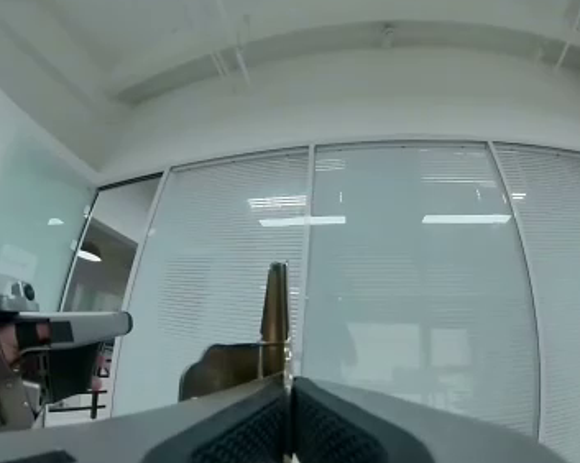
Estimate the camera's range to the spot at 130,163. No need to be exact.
That's 82 in.
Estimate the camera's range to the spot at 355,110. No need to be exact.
That's 64 in.
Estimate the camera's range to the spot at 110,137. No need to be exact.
That's 96 in.
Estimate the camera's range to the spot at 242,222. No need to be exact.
That's 56 in.
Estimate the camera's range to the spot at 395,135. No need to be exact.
That's 56 in.
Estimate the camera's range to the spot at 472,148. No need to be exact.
That's 50 in.
